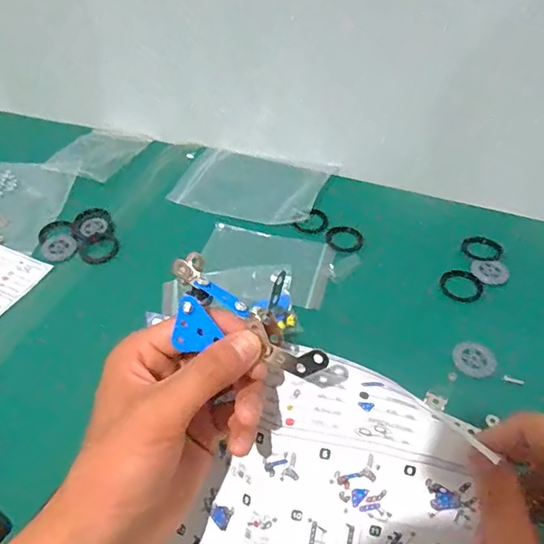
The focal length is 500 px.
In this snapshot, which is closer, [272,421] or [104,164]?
[272,421]

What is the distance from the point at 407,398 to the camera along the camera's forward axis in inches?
9.99

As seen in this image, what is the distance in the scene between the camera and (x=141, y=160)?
2.043 feet

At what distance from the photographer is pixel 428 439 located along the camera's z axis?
0.847ft

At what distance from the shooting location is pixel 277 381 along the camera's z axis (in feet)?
0.906

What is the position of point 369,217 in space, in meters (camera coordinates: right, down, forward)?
(0.104, -0.058, 0.531)

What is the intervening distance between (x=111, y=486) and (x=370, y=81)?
0.487m

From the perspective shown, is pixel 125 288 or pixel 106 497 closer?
pixel 106 497

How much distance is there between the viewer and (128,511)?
0.734 feet

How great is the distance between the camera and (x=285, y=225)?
533mm

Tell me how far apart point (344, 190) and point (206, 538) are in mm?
382

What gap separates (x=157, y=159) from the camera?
62.5 centimetres

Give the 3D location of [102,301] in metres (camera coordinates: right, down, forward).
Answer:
(-0.159, 0.028, 0.468)

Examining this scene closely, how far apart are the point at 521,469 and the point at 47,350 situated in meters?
0.380

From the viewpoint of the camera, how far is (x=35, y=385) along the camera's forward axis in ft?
1.422

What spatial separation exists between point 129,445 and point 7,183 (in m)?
0.486

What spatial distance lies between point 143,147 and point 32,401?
35.0 cm

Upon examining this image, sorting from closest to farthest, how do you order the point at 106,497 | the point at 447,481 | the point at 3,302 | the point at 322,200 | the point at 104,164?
the point at 106,497 → the point at 447,481 → the point at 3,302 → the point at 322,200 → the point at 104,164

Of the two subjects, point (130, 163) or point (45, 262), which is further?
point (130, 163)

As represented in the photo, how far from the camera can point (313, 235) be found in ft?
1.689

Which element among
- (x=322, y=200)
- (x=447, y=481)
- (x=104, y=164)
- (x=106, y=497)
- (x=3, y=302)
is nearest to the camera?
(x=106, y=497)

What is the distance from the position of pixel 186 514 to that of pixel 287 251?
0.851 ft

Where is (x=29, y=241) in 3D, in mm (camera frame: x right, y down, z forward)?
(-255, -32, 523)
